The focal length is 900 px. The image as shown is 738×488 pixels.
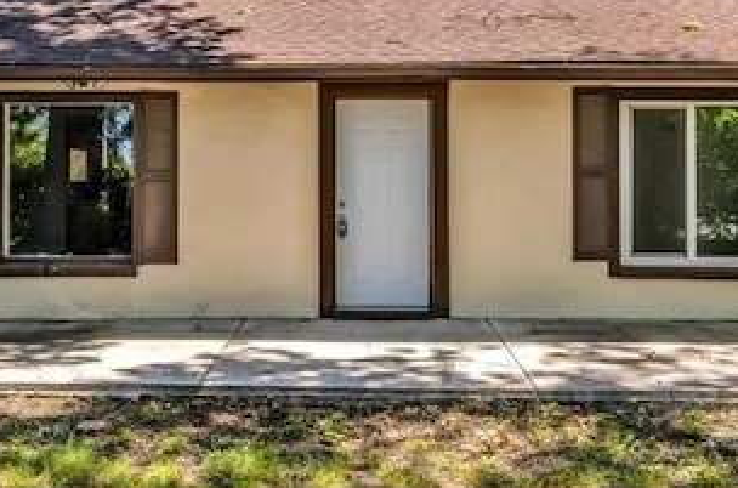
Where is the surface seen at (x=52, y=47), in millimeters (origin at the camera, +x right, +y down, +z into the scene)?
(-2840, -1765, 7973)

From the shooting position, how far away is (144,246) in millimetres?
8124

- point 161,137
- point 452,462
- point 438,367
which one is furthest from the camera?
point 161,137

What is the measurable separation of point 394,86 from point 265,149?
1308 millimetres

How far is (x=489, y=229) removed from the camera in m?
8.15

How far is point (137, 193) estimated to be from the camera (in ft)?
26.6

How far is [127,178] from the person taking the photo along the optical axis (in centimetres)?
819

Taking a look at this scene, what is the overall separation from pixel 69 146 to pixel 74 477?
438cm

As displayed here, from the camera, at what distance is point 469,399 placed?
583 centimetres

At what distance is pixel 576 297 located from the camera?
817 cm

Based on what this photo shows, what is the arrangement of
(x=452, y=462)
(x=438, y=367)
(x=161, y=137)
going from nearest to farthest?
(x=452, y=462) < (x=438, y=367) < (x=161, y=137)

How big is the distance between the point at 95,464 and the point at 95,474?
135 millimetres

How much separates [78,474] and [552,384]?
9.89 ft

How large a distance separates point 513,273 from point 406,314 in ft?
3.38

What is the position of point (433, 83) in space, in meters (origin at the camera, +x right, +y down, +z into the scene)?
(0.59, -1.47, 8.16)

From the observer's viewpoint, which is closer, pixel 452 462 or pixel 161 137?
pixel 452 462

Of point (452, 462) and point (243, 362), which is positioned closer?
point (452, 462)

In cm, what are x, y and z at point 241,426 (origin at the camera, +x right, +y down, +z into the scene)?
(-75, 106, 540)

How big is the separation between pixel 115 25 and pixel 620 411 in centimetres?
584

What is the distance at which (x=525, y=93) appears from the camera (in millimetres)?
8067

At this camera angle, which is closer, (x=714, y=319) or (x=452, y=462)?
(x=452, y=462)

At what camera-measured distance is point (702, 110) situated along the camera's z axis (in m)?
8.10

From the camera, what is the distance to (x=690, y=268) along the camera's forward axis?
8119mm
